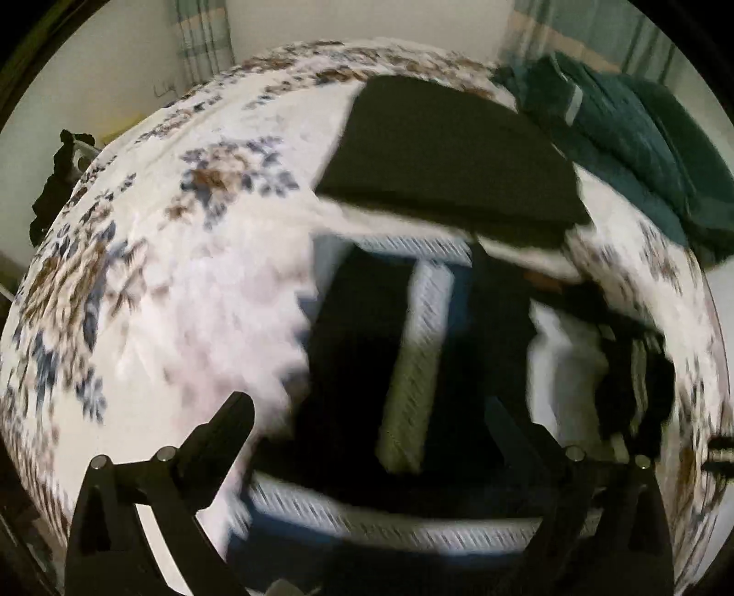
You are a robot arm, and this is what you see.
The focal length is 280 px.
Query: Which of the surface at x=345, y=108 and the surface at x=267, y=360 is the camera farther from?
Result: the surface at x=345, y=108
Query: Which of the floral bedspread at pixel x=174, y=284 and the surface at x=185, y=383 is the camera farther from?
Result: the floral bedspread at pixel x=174, y=284
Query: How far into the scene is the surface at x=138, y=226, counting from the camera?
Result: 0.274 m
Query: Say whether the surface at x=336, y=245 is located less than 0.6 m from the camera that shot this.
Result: yes
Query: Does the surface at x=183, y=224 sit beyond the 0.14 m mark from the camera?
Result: yes
